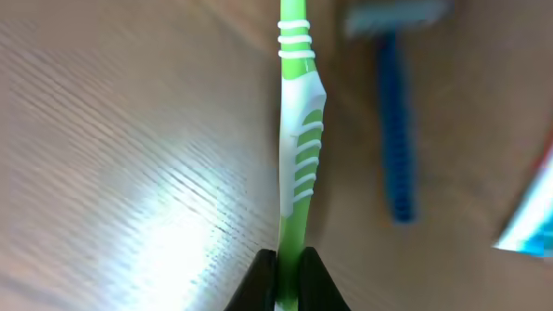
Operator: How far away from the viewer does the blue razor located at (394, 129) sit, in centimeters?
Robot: 16 centimeters
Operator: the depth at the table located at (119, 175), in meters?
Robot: 0.16 meters
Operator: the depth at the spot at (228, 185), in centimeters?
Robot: 17 centimeters
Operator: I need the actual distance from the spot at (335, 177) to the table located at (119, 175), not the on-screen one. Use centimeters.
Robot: 12 centimeters
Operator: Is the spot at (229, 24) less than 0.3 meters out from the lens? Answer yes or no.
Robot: yes
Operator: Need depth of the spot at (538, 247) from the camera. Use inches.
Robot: 7 inches
